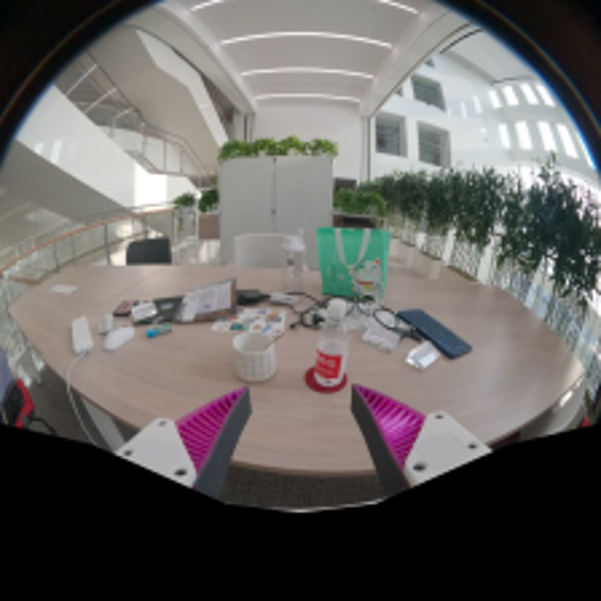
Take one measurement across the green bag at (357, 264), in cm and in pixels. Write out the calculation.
True size ≈ 23.1 cm
Edge pixels: (320, 264), (385, 264)
Size in the image = 385 − 320 = 65 px
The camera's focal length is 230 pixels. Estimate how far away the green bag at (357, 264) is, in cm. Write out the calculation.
Depth = focal length × true size / size in the image = 230 × 23.1 / 65 = 81.7 cm
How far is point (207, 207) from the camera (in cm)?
304.3
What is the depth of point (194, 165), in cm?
501.8
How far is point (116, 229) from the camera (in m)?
3.04
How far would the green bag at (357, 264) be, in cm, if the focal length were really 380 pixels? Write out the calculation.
Depth = focal length × true size / size in the image = 380 × 23.1 / 65 = 135.0 cm
